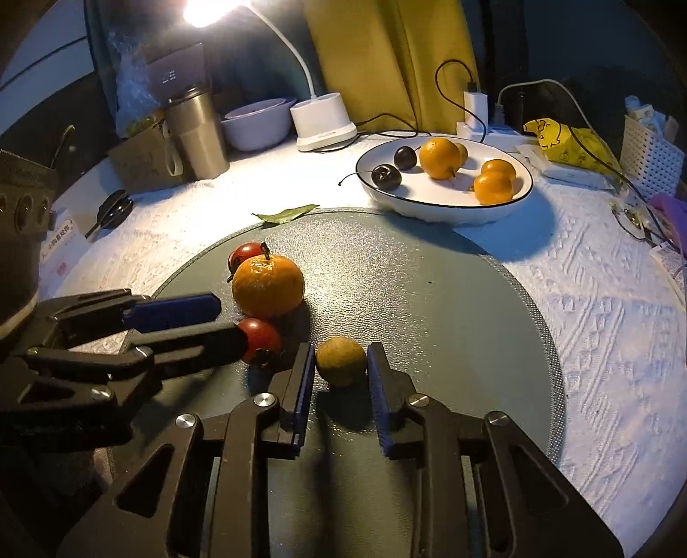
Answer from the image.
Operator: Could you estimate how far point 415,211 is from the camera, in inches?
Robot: about 7.5 inches
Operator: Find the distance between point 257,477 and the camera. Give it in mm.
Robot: about 49 millimeters
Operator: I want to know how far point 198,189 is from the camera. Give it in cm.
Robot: about 36.5 centimeters
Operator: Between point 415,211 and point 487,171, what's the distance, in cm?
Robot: about 10.2 centimeters
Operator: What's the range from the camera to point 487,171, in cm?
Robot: about 21.1 centimeters
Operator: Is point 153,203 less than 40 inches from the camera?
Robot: yes
